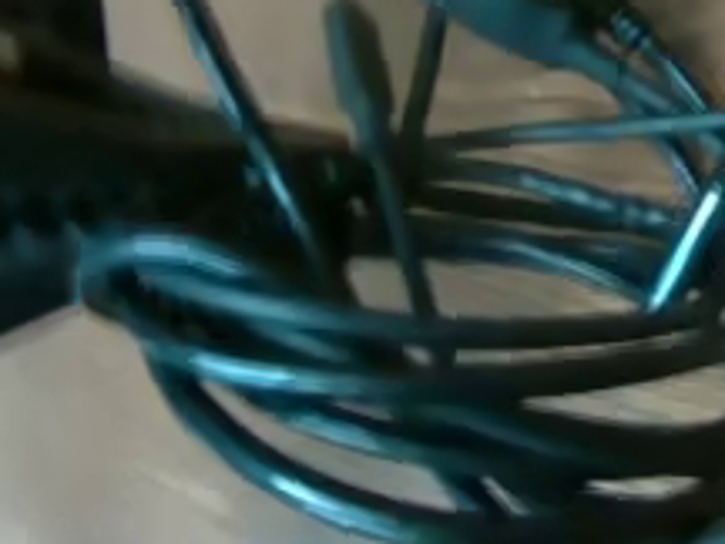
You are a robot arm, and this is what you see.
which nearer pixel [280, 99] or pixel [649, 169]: pixel [649, 169]
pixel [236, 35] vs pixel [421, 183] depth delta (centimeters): 26.7
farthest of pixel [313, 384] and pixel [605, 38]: pixel [605, 38]
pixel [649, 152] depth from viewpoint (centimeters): 22.4
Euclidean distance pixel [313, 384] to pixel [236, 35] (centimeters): 36.1
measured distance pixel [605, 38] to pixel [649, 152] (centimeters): 2.6
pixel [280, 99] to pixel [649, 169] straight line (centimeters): 22.9
